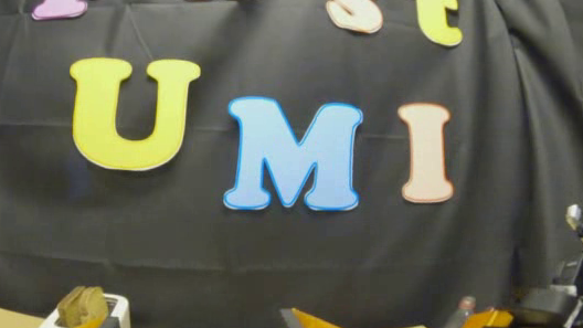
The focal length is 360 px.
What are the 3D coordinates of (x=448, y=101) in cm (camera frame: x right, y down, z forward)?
(49.1, -20.8, 98.8)

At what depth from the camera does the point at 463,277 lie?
2.927ft

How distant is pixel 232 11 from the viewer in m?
0.913

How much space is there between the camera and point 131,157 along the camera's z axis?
2.732ft

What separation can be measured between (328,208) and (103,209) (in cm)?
59.5

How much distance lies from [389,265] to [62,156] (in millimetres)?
956

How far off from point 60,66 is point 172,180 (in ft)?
1.626

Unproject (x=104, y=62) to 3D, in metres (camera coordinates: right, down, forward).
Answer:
(-0.486, -0.318, 0.811)

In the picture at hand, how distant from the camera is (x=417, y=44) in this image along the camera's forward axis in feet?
3.255

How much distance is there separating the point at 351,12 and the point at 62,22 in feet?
2.860

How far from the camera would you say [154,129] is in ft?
2.790

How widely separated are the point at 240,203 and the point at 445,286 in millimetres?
683

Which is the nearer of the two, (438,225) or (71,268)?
(71,268)

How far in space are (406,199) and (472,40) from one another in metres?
0.626

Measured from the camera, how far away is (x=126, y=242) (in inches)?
32.56

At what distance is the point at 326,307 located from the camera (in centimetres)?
92.3

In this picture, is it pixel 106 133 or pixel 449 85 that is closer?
pixel 106 133

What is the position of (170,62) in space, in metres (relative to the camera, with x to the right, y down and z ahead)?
(-0.309, -0.311, 0.860)

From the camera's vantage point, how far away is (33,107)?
759 mm

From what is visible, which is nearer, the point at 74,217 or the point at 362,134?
the point at 74,217

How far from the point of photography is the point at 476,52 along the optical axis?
38.94 inches
